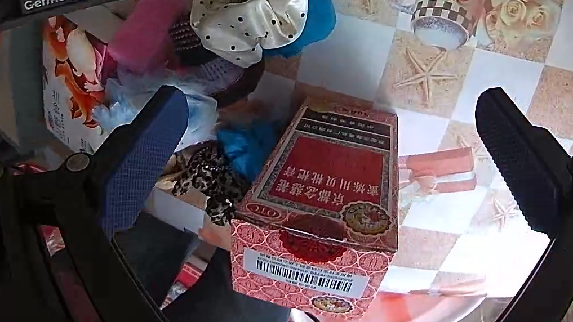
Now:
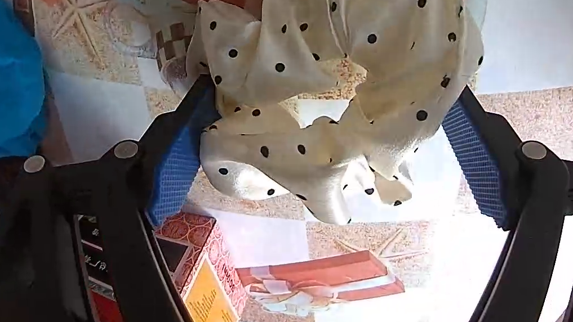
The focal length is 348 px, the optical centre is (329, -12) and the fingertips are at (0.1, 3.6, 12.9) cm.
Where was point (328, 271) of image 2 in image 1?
[441, 163]
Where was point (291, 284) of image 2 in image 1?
[413, 172]
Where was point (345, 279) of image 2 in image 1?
[448, 171]
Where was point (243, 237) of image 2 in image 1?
[407, 130]
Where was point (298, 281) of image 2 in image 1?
[420, 170]
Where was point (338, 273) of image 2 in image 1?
[446, 165]
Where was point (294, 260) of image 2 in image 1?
[426, 151]
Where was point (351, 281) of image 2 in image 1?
[450, 173]
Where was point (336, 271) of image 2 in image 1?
[446, 163]
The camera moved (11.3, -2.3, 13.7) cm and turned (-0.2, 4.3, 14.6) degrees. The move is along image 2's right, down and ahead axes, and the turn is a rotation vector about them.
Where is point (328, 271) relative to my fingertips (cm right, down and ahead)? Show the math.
In image 1: (441, 163)
Lens distortion: too large to triangulate
Depth: about 13.6 cm
Right of the camera: about -0.1 cm
Down from the camera: about 14.6 cm
From the fingertips = (right, down, depth) - fingertips = (-0.1, 14.6, 13.6) - (0.1, 3.6, 12.9) = (-0.2, 11.0, 0.7) cm
Between the fingers? no
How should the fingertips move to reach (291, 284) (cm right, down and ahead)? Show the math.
In image 1: (413, 172)
Lens distortion: too large to triangulate
Depth: about 13.9 cm
Right of the camera: about -2.1 cm
Down from the camera: about 16.2 cm
From the fingertips = (right, down, depth) - fingertips = (-2.1, 16.2, 13.9) - (0.1, 3.6, 12.9) = (-2.2, 12.6, 1.0) cm
Between the fingers? no
